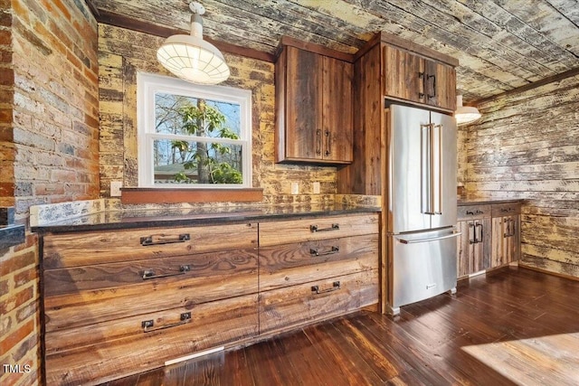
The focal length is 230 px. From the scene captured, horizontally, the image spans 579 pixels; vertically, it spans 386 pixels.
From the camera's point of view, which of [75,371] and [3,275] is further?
[75,371]

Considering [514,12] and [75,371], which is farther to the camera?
[514,12]

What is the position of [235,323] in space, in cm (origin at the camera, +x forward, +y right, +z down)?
(152, -36, 87)

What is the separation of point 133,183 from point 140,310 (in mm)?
1027

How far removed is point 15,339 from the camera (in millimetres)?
1030

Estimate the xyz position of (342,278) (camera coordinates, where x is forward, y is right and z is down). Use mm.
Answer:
(1853, 430, 698)

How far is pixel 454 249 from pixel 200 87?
2960 mm

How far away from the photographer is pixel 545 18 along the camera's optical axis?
1.87 metres

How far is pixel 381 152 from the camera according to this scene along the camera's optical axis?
1.96m

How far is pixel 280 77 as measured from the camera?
213 centimetres

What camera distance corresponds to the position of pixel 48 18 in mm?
1217

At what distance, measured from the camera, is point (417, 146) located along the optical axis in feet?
6.73

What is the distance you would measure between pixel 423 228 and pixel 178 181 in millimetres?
2282

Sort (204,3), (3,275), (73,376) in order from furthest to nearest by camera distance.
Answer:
(204,3) > (73,376) > (3,275)

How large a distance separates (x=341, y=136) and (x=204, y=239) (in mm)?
1574

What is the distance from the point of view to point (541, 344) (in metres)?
1.56

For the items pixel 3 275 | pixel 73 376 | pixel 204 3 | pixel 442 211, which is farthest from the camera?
pixel 442 211

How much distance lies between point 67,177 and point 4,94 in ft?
1.72

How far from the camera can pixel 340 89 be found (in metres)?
2.23

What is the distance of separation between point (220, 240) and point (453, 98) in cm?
261

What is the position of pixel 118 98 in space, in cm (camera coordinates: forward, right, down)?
(182, -136, -75)

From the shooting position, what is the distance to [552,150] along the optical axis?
2.83 meters
